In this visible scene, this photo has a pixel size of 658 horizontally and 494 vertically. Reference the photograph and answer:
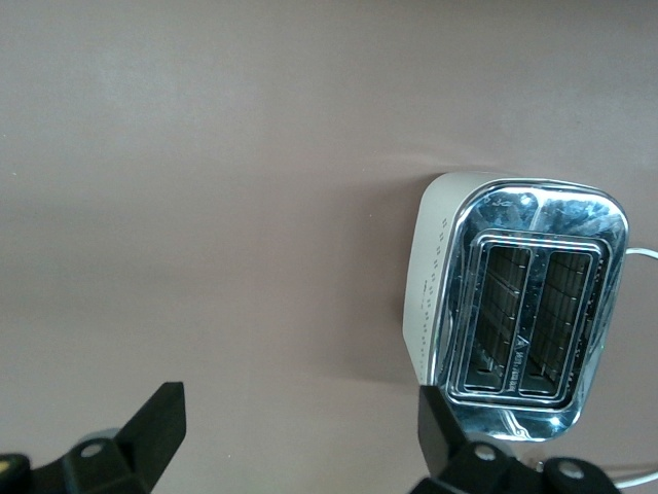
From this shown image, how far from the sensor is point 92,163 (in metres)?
0.504

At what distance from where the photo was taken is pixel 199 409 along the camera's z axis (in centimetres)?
58.4

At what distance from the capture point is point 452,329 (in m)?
0.356

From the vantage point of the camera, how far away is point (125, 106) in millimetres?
487

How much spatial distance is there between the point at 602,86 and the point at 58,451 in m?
0.909

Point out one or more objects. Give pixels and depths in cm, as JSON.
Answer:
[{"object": "cream toaster", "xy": [519, 298], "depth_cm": 35.4}]

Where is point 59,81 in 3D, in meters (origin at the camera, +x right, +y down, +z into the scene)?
(-0.334, -0.204, 0.482)

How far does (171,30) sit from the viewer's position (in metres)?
0.467

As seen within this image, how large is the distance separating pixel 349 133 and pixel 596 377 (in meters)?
0.486

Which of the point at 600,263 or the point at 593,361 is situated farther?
the point at 593,361

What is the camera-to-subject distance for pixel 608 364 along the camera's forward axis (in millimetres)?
553

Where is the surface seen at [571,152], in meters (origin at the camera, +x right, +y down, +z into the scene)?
(0.297, -0.119, 0.489)

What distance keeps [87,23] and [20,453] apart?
2.050 feet

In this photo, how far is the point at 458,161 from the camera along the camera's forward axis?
1.624 ft

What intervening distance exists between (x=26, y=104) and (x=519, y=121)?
23.99 inches

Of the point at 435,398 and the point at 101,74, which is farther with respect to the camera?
the point at 101,74

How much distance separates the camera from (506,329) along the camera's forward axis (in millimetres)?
375

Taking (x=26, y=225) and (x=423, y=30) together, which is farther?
(x=26, y=225)
